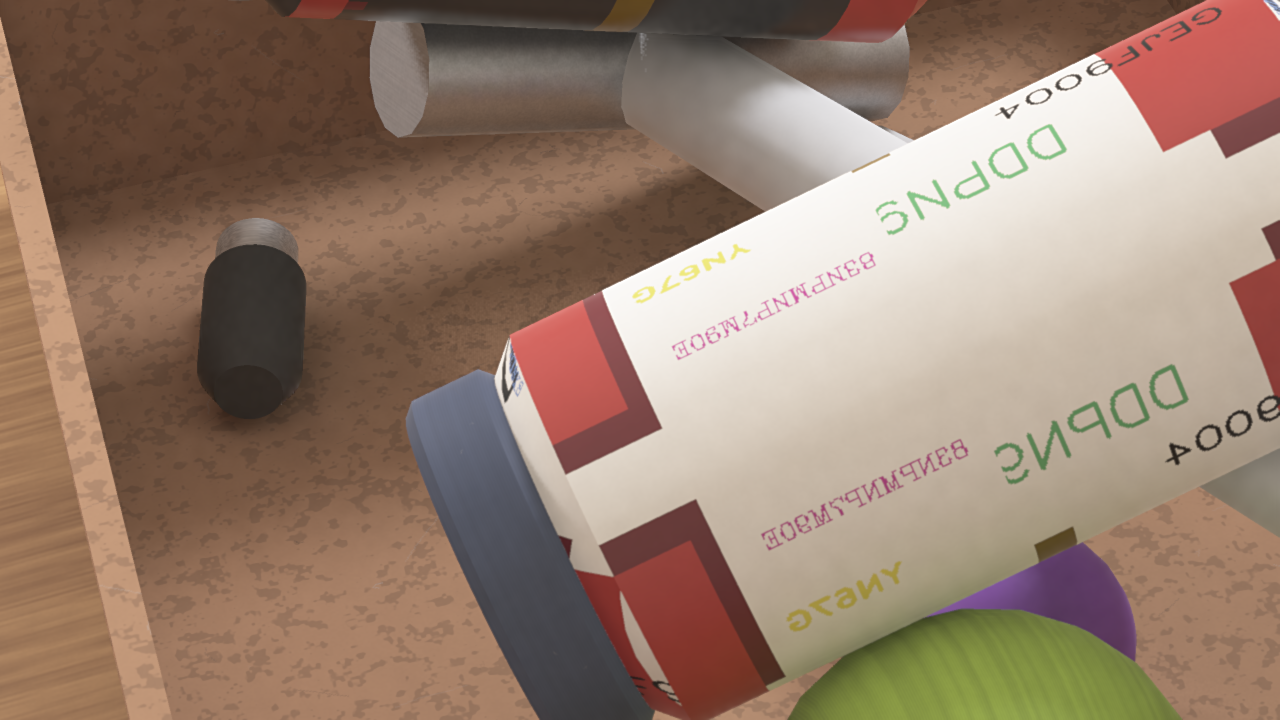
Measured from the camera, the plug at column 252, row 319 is 76 cm away.
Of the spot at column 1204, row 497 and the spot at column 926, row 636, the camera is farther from the spot at column 1204, row 497.
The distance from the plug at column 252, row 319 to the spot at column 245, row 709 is 9 cm.
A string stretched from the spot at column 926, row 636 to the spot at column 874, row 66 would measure 23 cm.
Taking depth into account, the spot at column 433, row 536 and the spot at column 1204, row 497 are 14 cm apart.
